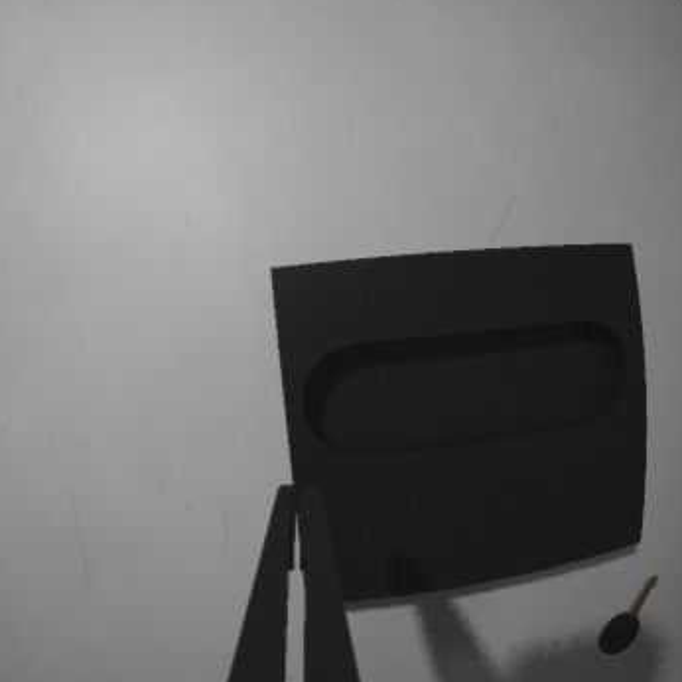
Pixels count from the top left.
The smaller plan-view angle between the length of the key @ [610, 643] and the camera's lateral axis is 82 deg.
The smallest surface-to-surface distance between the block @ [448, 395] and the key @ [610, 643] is 42mm.
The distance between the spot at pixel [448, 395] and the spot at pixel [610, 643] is 163mm.
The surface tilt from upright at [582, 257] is 90 deg.
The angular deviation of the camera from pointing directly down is 3 deg.
